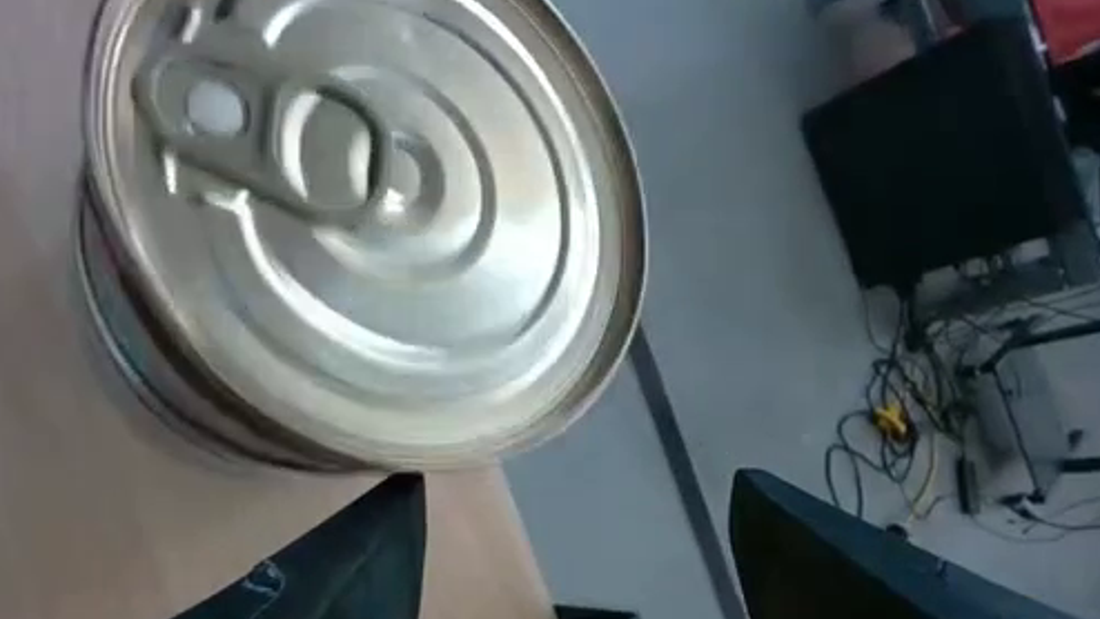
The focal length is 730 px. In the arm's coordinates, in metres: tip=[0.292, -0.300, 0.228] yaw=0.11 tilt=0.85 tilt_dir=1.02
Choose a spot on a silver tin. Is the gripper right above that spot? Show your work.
Silver tin: at (364, 221)
Going straight down, the gripper lands at: (359, 542)
Gap right in the picture ≈ -0.037 m
Gap up in the picture ≈ 0.041 m
Picture right, in the arm's axes = (cos(yaw), sin(yaw)) = (cos(0.11), sin(0.11)) = (0.994, 0.110)
Picture up, in the arm's axes = (-sin(yaw), cos(yaw)) = (-0.110, 0.994)
Move = gap right × picture right + gap up × picture up = -0.037 × (0.994, 0.110) + 0.041 × (-0.110, 0.994) = (-0.041, 0.037) m
New position = tip + move = (0.292, -0.300) + (-0.041, 0.037) = (0.251, -0.263) m
Length of the move = √((-0.041)² + 0.037²) = 0.055 m
Lined up (within 0.02 m)? 0.055 ≥ 0.02, so no
